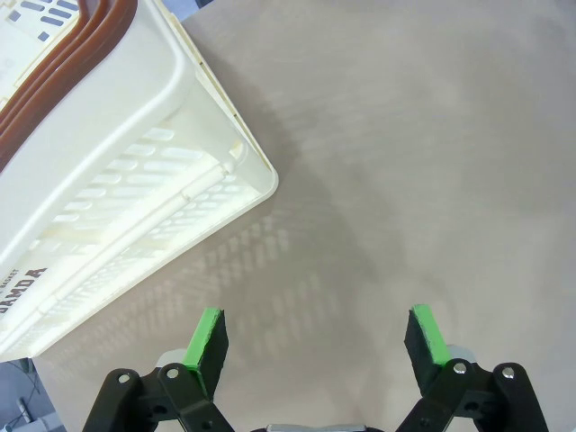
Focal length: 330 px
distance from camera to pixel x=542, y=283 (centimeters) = 20.8
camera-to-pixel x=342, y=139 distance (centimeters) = 25.8
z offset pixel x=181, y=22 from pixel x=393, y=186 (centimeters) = 6.6
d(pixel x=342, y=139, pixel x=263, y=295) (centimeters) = 14.1
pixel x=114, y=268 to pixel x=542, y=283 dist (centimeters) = 34.7
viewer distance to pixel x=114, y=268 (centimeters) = 22.9
